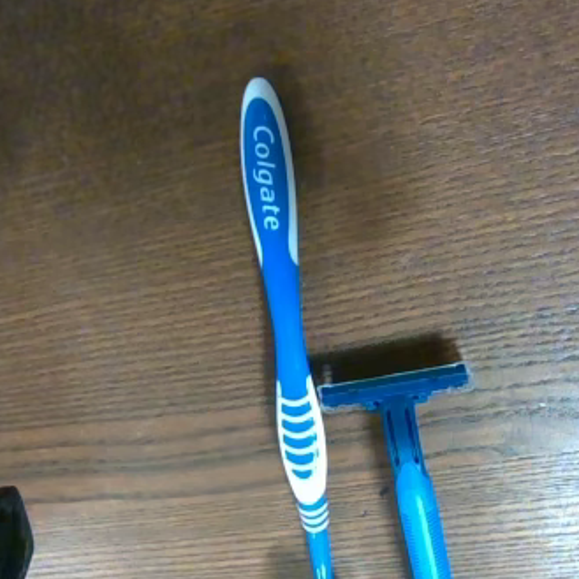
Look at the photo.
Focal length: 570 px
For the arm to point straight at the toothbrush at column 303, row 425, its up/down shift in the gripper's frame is 0.024m down.
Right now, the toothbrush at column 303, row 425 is 0.065m from the gripper tips.
